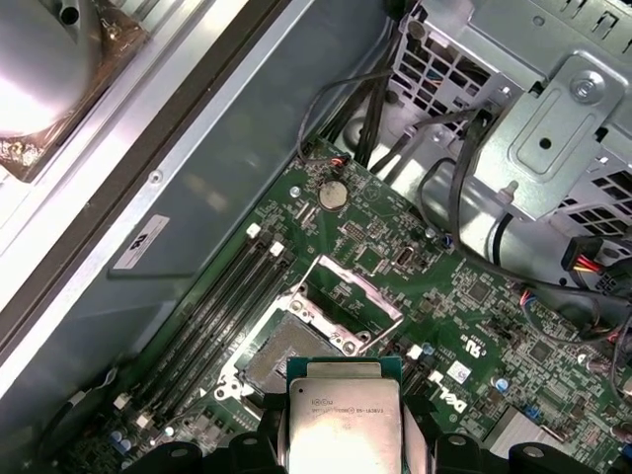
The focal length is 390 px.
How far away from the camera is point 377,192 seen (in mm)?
282

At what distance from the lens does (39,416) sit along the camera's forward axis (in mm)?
214

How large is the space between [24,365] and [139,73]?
0.263 metres

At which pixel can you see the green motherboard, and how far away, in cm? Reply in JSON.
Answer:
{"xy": [475, 327], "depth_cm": 27.3}

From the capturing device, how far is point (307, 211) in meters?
0.283

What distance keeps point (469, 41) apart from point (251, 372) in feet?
0.806

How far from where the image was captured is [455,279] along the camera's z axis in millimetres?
276

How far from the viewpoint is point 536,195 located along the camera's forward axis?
196 millimetres

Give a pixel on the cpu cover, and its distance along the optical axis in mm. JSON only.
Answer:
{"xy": [366, 287], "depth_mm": 276}

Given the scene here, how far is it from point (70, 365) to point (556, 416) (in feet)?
1.007

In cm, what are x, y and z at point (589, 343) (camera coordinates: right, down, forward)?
(18.3, 6.8, 25.9)

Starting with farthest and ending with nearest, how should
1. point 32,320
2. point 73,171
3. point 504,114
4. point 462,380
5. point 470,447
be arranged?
point 73,171 → point 462,380 → point 504,114 → point 32,320 → point 470,447

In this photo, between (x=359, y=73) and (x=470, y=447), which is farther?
(x=359, y=73)

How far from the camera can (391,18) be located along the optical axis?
0.266 m

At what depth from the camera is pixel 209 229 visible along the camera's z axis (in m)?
0.243

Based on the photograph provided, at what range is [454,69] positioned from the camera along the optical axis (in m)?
0.226

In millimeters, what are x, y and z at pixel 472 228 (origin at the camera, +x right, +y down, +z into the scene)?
(116, -10, 290)

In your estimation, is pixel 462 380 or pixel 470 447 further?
pixel 462 380

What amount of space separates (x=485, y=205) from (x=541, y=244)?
0.050 m
